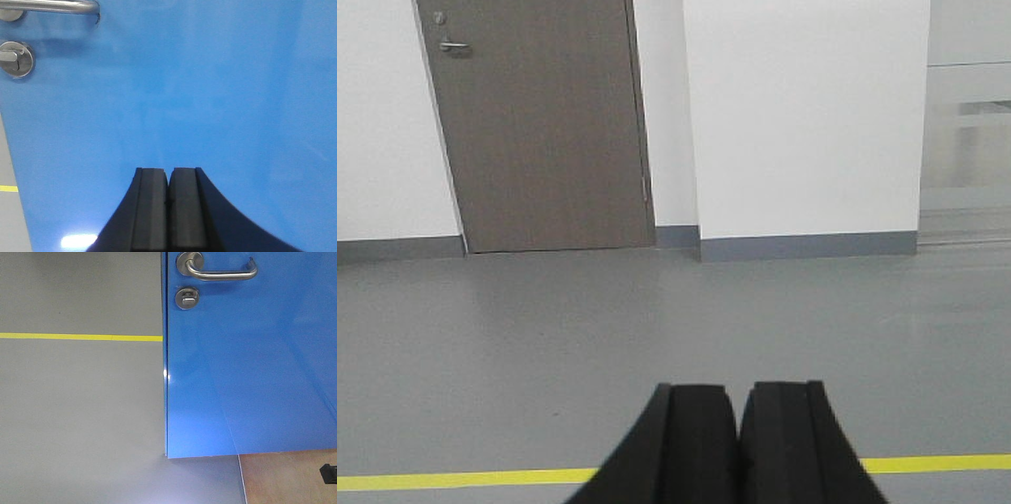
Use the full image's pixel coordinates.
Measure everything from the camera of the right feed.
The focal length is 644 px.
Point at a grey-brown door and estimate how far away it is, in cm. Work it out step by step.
Location: (532, 111)
Endpoints: (441, 122), (641, 101)
Apparent size = sqrt((641 - 441)**2 + (122 - 101)**2) = 201 px
Physical size ~ 91.5 cm
Depth = focal length * physical size / apparent size = 644 * 91.5 / 201 = 293.2 cm
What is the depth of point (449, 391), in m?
1.951
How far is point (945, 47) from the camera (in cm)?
268.3
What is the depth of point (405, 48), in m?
2.829
